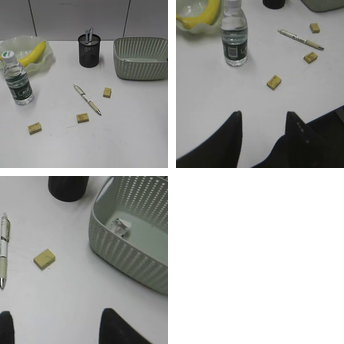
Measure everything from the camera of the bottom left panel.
(1) Do we move right or left to line up with the crumpled paper near x=121, y=224? Reply in plain English.
Solution: Hmm, right.
(2) How far does the hand have to reach forward to get level with the crumpled paper near x=121, y=224? Reply in plain English.
Solution: It's 31.6 centimetres.
